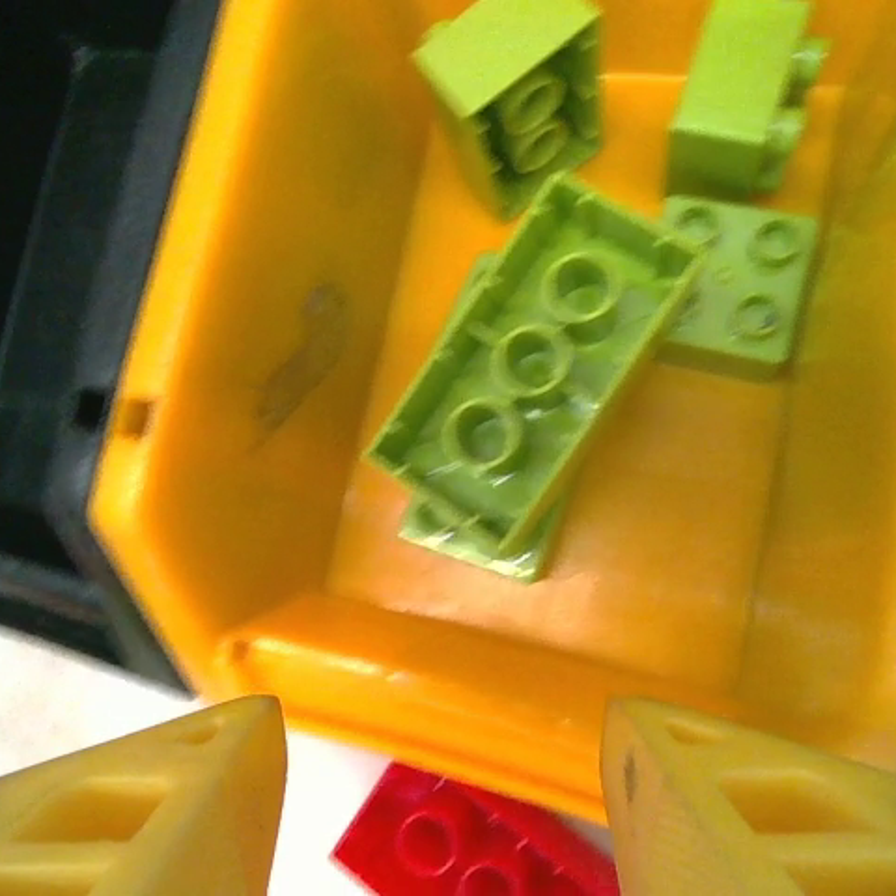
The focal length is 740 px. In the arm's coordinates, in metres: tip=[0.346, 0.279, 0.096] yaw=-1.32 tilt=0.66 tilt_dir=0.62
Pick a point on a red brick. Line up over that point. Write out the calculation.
Red brick: pixel (467, 850)
Where the gripper would land: (516, 677)
Gap right in the image ≈ -0.012 m
Gap up in the image ≈ -0.036 m
Image right, in the arm's axes = (cos(yaw), sin(yaw)) = (cos(-1.32), sin(-1.32)) = (0.248, -0.969)
Image up, in the arm's axes = (-sin(yaw), cos(yaw)) = (0.969, 0.248)
Move = gap right * image right + gap up * image up = -0.012 * (0.248, -0.969) + (-0.036) * (0.969, 0.248) = (-0.038, 0.003) m
Target = tip + move = (0.346, 0.279) + (-0.038, 0.003) = (0.308, 0.282) m
Distance to move = sqrt((-0.038)^2 + 0.003^2) = 0.038 m
Already lined up (within 0.02 m)? 0.038 >= 0.02, so no
